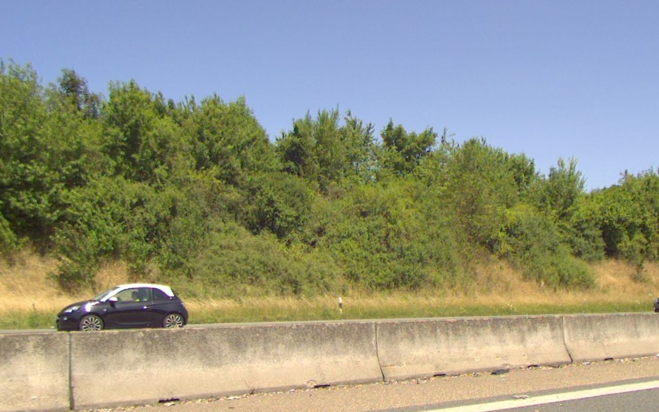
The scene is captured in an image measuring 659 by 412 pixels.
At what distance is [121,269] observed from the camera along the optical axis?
27.6m

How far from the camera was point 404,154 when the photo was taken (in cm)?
5173

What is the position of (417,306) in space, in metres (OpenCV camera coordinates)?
(4.46, 4.88, 29.80)

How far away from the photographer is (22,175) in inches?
1068

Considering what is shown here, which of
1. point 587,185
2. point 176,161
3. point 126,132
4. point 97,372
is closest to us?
point 97,372

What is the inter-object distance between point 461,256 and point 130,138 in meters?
22.4

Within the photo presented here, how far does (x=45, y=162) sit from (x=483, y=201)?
29.9 meters

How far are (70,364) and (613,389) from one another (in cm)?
646

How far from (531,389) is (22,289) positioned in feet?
76.1

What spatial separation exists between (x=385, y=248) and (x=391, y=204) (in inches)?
147

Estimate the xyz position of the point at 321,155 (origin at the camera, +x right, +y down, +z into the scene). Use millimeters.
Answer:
(-504, -3301, 41414)

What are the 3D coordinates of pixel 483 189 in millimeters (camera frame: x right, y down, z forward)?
(10791, -1106, 42083)

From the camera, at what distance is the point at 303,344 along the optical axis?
7.70m

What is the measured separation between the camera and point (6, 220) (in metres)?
27.4

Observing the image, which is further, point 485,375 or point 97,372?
point 485,375

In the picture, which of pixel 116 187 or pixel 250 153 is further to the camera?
pixel 250 153

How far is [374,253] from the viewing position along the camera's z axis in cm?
3474

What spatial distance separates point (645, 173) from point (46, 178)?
5128 cm

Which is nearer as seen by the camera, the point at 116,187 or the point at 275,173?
the point at 116,187

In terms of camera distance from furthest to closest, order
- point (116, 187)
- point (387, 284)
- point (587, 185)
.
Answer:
1. point (587, 185)
2. point (387, 284)
3. point (116, 187)

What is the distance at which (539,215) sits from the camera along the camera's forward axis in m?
45.8

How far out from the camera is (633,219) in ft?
171

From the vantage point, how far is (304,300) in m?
27.2
